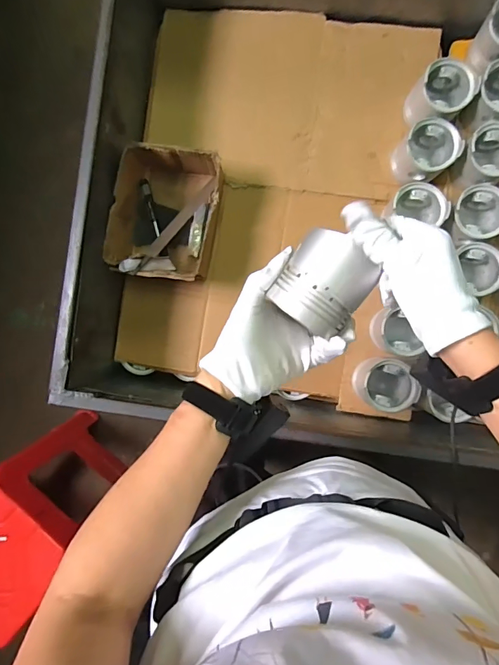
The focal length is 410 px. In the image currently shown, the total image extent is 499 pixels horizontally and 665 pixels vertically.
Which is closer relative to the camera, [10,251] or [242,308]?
[242,308]

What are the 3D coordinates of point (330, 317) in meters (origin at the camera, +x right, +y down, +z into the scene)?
(0.077, -0.014, 0.391)

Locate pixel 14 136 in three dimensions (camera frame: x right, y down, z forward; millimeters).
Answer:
(-858, -717, 1508)

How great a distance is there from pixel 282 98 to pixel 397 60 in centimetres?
20.7

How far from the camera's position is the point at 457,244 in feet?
2.19

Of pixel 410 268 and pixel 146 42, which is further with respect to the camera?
pixel 146 42

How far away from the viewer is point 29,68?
1534mm

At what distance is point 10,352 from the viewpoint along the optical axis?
5.092 feet

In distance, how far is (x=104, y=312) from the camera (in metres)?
0.71

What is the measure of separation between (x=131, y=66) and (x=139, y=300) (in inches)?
15.48

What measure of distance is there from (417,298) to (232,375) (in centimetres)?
17.3

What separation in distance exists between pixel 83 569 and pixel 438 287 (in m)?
0.35

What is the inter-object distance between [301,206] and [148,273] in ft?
0.98

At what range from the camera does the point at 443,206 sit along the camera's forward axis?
0.64 metres

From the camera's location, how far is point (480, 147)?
663mm

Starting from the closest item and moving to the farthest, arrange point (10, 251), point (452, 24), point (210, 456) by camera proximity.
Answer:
point (210, 456) < point (452, 24) < point (10, 251)

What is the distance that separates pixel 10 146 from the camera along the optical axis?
1.49 meters

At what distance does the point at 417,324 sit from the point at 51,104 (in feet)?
5.88

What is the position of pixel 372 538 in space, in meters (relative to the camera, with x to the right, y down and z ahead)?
(0.090, 0.152, 0.304)

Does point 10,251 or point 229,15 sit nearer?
point 229,15

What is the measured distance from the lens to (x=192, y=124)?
76.1 cm

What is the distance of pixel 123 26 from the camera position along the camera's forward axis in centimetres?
65.1

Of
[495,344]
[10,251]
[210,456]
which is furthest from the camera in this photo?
[10,251]
